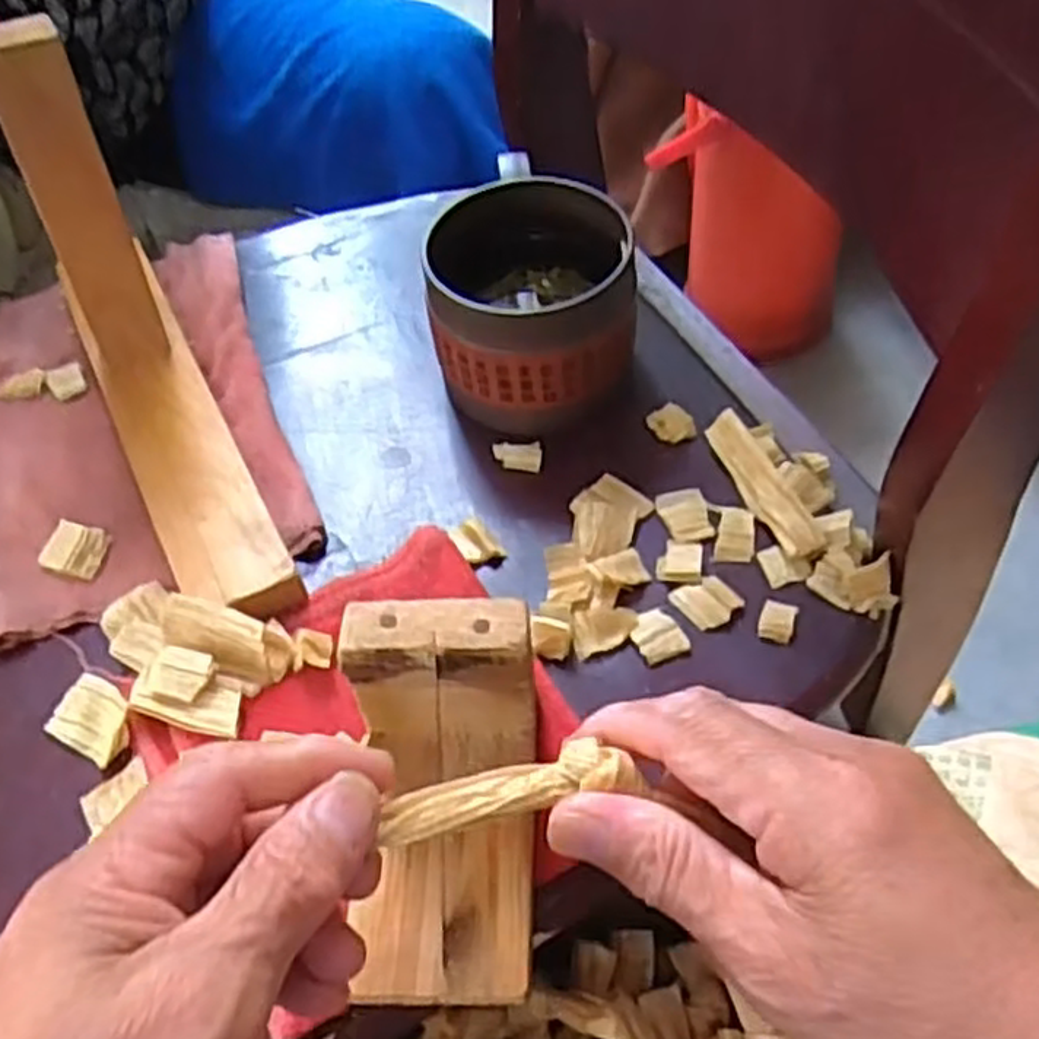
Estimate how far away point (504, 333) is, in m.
0.418
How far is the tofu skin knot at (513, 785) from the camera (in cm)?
26.1
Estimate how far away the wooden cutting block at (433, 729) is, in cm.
31.3
